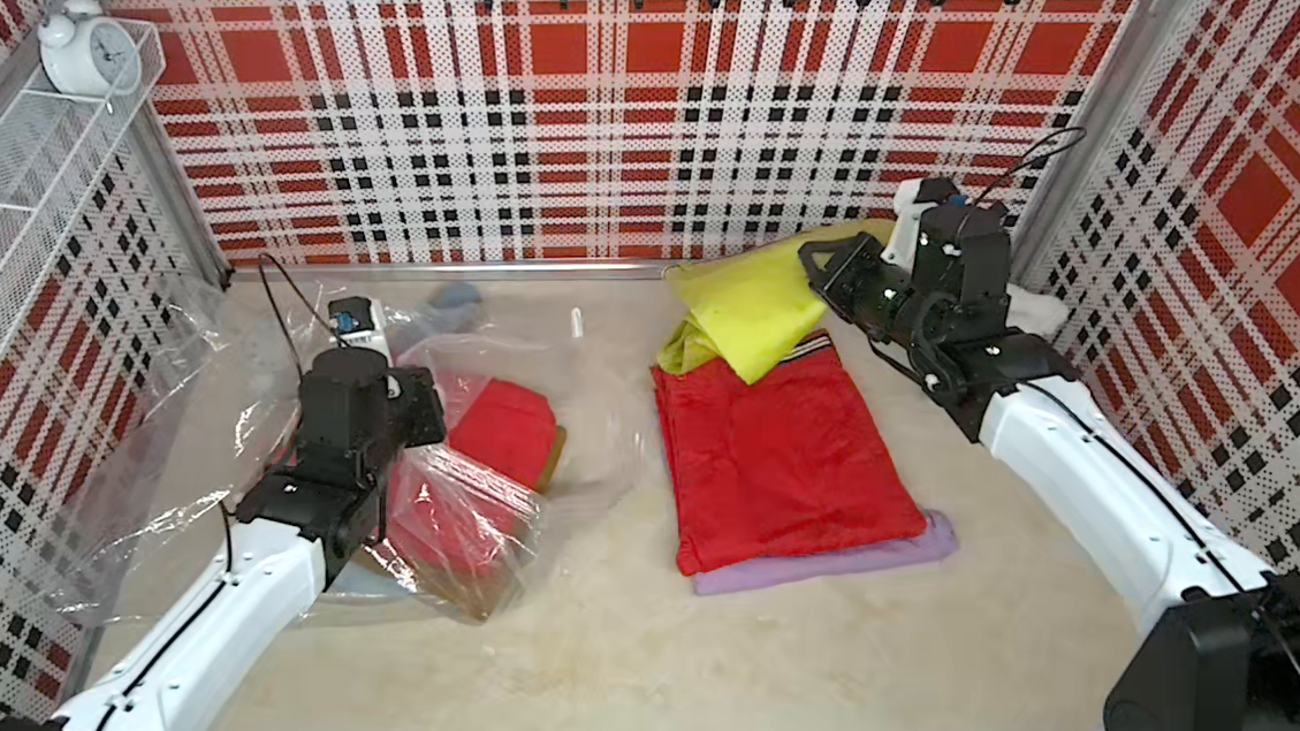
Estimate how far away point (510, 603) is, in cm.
85.0
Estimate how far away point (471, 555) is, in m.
0.807
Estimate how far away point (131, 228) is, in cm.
107.1
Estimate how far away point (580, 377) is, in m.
0.968
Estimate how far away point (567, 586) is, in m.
0.931
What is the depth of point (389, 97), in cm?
106.7
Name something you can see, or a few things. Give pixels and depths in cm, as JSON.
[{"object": "purple folded trousers", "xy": [740, 578], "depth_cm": 90.9}, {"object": "white alarm clock", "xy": [91, 53], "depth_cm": 81.4}, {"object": "brown folded trousers", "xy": [477, 596], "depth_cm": 83.0}]
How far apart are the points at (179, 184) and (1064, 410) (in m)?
1.066
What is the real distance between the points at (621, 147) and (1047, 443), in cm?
72.7
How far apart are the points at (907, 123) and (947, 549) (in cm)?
54.7
